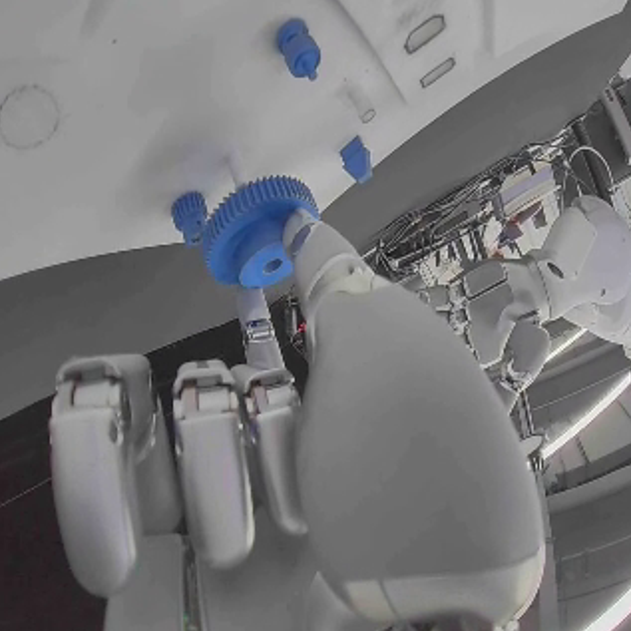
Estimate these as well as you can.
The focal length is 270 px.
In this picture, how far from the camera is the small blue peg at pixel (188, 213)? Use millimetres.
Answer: 142mm or so.
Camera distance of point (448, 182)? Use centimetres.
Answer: 42.9cm.
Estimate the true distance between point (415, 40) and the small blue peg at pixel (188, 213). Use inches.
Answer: They're about 5.6in apart.
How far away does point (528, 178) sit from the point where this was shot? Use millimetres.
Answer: About 615mm from the camera.
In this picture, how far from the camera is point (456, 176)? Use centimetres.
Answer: About 41.3cm.
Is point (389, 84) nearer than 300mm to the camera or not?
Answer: yes
